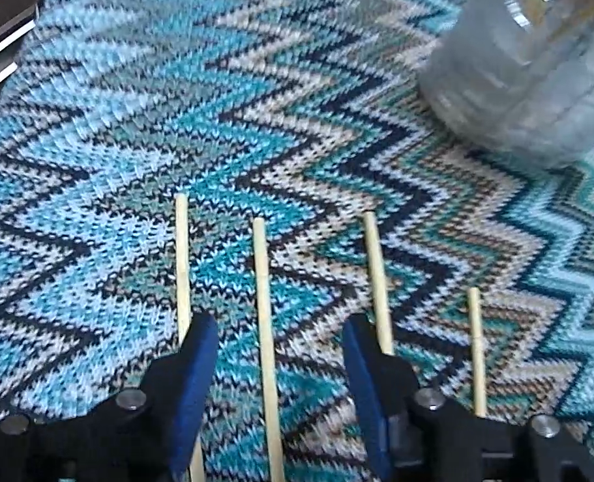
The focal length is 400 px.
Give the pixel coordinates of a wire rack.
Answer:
[540,73]

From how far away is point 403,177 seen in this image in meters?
0.210

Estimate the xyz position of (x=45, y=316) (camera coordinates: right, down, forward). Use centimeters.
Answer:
(-10.6, 3.4, 14.4)

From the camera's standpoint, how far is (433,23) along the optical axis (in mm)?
273

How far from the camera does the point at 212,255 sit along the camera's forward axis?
172mm

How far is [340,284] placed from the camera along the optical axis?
0.181 metres

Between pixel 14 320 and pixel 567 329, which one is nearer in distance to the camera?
pixel 14 320

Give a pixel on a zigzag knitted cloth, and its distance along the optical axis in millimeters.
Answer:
(170, 105), 194 millimeters

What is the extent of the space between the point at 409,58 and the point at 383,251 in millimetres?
147

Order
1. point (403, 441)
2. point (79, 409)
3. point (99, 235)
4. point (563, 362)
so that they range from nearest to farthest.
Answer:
point (403, 441) < point (79, 409) < point (99, 235) < point (563, 362)

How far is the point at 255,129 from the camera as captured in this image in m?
0.200

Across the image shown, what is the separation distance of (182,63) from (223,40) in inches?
1.26

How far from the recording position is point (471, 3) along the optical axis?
0.178 metres

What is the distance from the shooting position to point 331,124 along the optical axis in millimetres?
211

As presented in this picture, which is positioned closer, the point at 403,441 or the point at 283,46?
the point at 403,441

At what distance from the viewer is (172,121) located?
19.1 centimetres

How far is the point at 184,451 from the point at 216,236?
0.366 ft

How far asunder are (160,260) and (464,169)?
17.9 cm

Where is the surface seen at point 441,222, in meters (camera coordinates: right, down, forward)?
(0.078, -0.009, 0.206)
